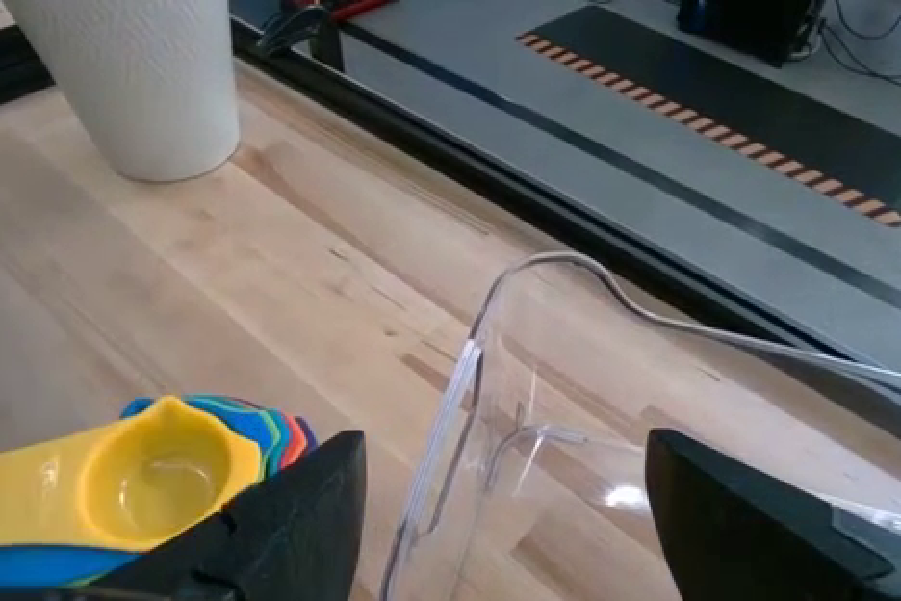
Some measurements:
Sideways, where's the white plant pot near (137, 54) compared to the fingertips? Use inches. left 7.6
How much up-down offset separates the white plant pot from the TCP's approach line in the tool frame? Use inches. up 3.4
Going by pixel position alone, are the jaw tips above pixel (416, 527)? yes
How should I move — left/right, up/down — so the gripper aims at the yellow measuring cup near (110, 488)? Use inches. left 5.2; down 2.7
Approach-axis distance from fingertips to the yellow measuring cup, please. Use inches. 3.6
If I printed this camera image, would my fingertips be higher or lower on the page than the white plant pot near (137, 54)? lower
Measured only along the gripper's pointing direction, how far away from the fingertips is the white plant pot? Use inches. 11.6
